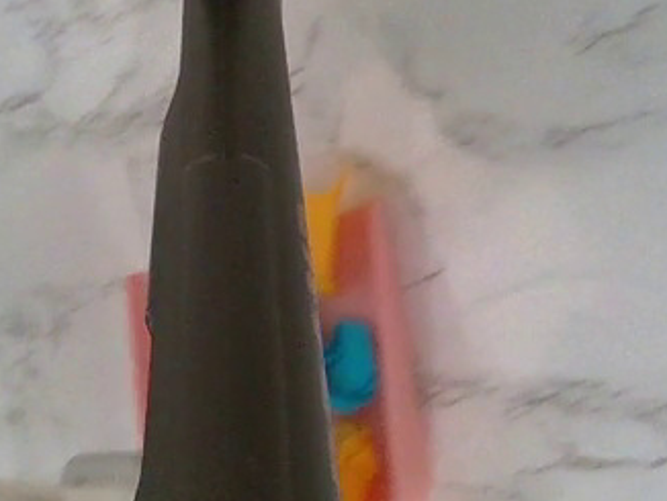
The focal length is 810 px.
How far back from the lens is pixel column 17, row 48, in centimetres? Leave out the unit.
41.1

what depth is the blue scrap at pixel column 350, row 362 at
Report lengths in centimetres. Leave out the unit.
28.7

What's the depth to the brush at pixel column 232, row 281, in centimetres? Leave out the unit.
9.6

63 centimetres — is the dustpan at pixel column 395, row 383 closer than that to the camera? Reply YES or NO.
YES

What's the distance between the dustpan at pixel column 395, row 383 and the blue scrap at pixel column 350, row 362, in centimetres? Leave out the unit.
1.7

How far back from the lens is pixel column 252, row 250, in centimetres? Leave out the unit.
9.9

